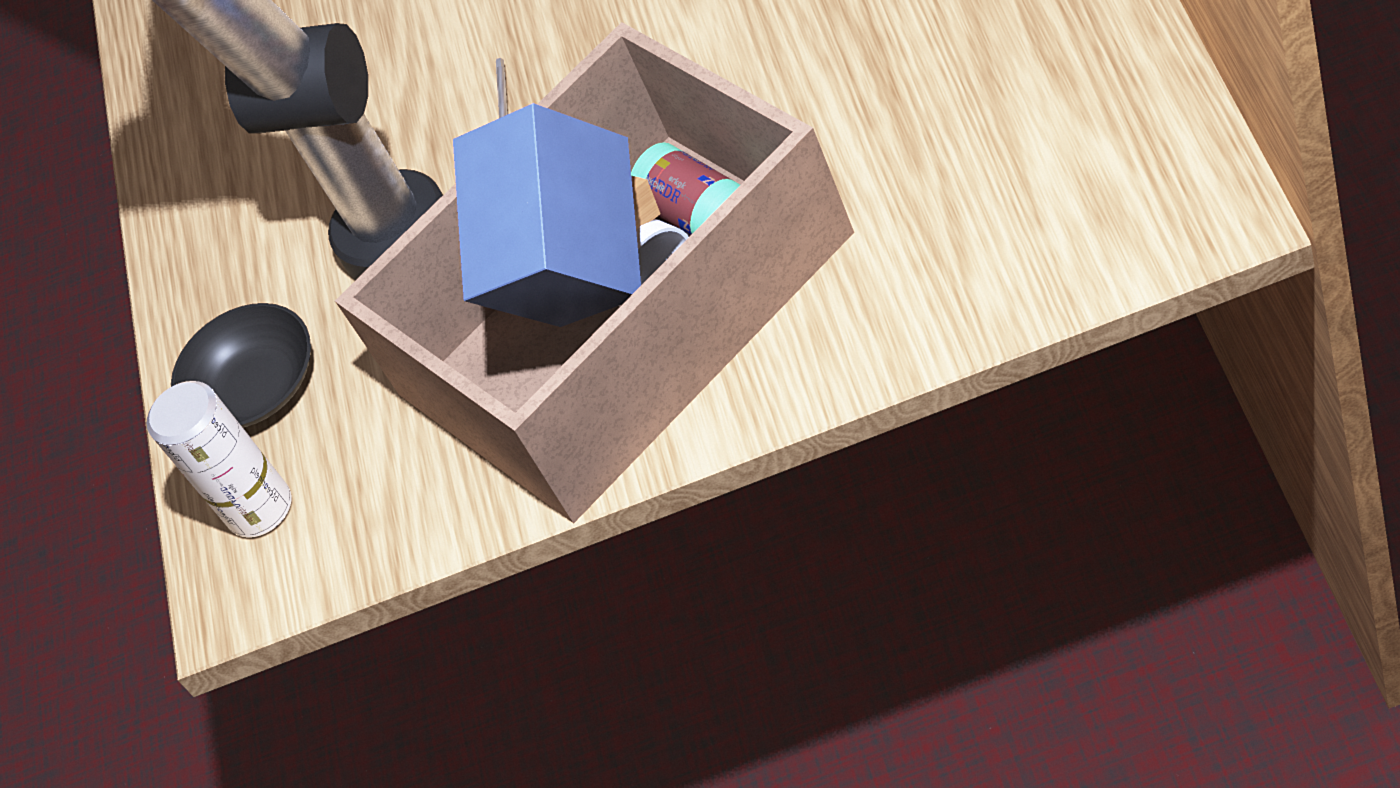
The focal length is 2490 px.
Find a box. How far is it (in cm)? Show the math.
Position in the image: (546, 216)
Endpoints: (539, 105), (554, 325)
Apparent size = sqrt((554 - 539)^2 + (325 - 105)^2) = 221 px
Actual size: about 15.9 cm
Depth = focal length * actual size / apparent size = 2490 * 15.9 / 221 = 179.1 cm
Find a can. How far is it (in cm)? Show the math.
Position in the image: (219, 458)
Endpoints: (191, 483), (248, 435)
Apparent size = sqrt((248 - 191)^2 + (483 - 435)^2) = 75 px
Actual size: about 5.2 cm
Depth = focal length * actual size / apparent size = 2490 * 5.2 / 75 = 172.6 cm
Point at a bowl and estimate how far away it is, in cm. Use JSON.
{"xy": [248, 359], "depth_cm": 192.4}
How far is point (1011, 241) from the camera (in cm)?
177.7
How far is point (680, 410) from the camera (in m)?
1.776
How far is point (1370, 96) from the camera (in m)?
2.612
